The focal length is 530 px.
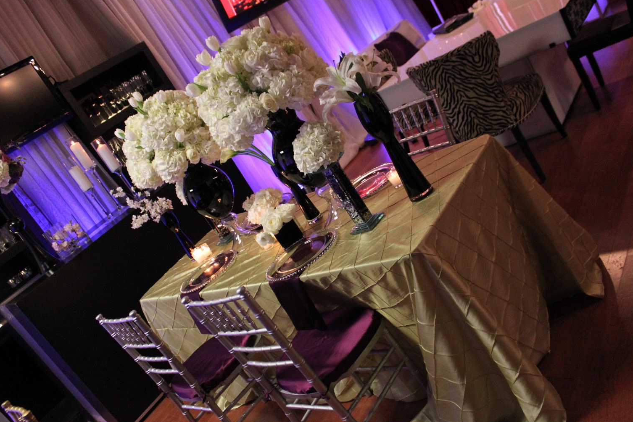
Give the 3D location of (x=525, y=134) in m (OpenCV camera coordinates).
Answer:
(1.53, -0.56, 3.85)

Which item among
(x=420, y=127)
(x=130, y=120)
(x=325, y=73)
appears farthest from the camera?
(x=420, y=127)

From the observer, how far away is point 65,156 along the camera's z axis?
3979 millimetres

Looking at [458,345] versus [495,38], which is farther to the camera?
[495,38]

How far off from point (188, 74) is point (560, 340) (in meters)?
4.09

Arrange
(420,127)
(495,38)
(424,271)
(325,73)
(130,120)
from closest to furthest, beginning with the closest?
(424,271), (325,73), (130,120), (420,127), (495,38)

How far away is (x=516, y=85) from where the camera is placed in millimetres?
3261

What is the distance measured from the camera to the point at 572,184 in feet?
9.45

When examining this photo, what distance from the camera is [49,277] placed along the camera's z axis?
116 inches

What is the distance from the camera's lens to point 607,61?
4425 mm

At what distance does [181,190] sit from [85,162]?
163 cm

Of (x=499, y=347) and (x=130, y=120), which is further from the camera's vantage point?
(x=130, y=120)

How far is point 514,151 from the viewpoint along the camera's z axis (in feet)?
12.5

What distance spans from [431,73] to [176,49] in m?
2.81

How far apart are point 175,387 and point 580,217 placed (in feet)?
6.69

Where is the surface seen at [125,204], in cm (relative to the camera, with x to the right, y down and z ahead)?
(-145, -5, 403)

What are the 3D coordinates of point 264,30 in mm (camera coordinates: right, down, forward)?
(-164, -566, 1659)

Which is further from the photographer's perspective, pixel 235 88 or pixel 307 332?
pixel 307 332

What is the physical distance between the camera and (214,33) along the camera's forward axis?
17.1ft

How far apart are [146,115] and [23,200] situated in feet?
7.26

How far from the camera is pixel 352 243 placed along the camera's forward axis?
5.90 feet

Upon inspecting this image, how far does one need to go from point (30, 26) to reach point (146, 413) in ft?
9.59

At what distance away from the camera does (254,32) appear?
162cm
